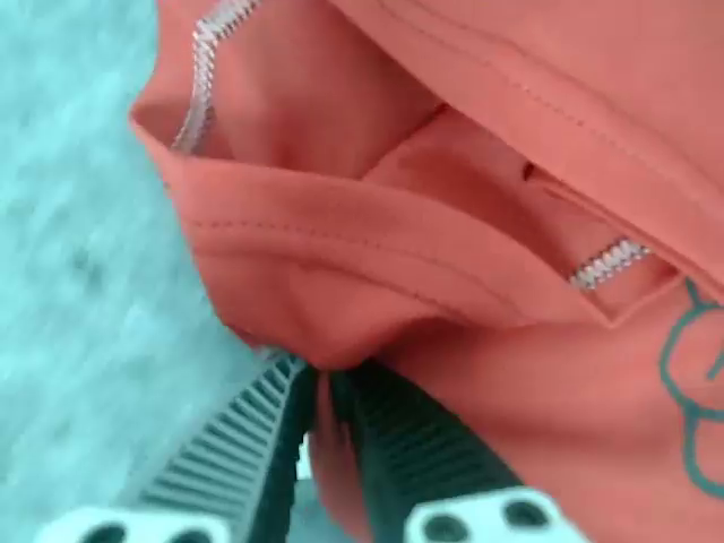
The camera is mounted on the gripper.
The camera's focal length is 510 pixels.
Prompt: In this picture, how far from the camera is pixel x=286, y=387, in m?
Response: 0.106 m.

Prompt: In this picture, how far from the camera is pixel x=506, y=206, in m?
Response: 0.114 m.

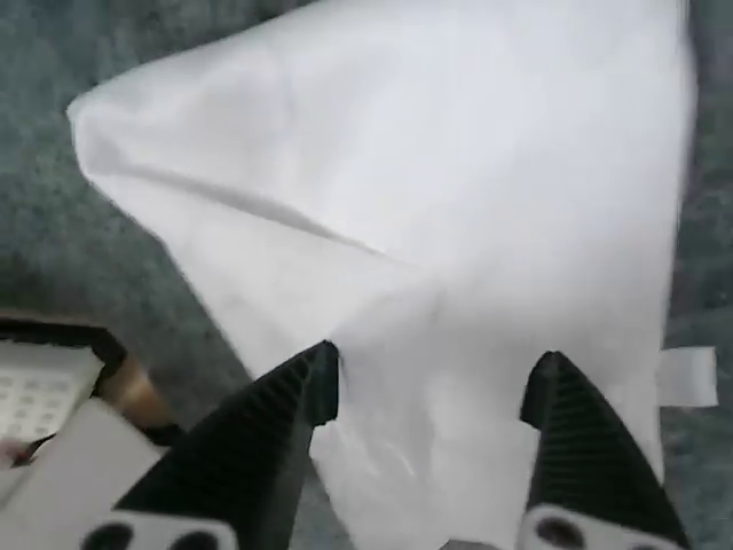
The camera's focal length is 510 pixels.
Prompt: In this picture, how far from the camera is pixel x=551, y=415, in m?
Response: 0.101 m.

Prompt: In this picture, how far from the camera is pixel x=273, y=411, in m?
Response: 0.104 m.

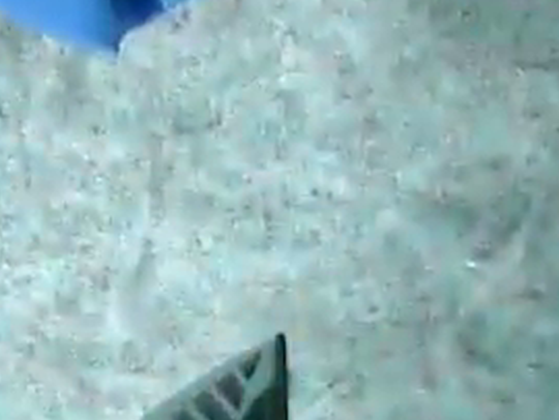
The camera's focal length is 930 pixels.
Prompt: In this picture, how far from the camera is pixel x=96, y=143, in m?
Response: 0.178 m.

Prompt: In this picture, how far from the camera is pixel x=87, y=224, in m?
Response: 0.186 m.

